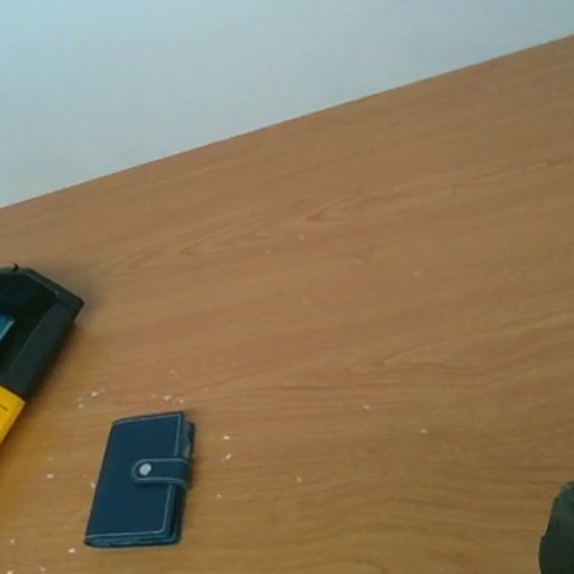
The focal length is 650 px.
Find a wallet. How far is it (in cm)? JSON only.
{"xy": [144, 475], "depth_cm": 50.3}
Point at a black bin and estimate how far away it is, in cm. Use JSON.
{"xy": [2, 322], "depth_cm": 72.3}
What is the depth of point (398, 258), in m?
0.584
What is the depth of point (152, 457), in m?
0.516
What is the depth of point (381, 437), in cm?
47.3
